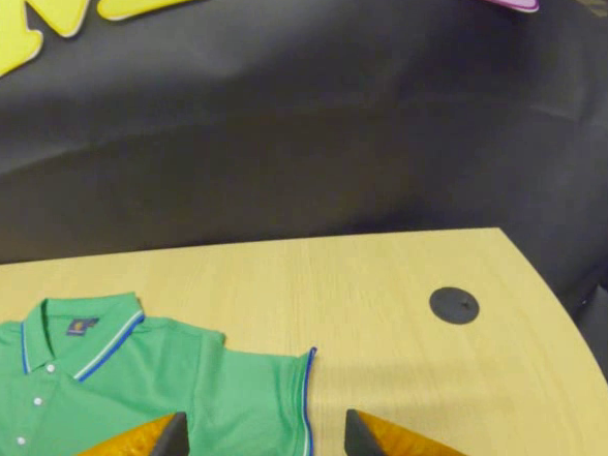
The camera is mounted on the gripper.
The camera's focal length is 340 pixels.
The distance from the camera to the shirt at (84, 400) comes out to 20.7 centimeters.
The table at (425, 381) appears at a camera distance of 23.5 centimeters.
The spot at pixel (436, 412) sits 20.6 centimeters from the camera.
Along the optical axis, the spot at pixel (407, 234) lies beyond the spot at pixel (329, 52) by 13.8 centimeters.
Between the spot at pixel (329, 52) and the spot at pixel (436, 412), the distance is 38.6 centimeters.
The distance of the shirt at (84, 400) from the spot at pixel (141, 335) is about 10.1 centimeters.
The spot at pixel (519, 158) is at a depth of 36.6 centimeters.
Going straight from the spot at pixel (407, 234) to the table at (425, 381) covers 24.3 centimeters.
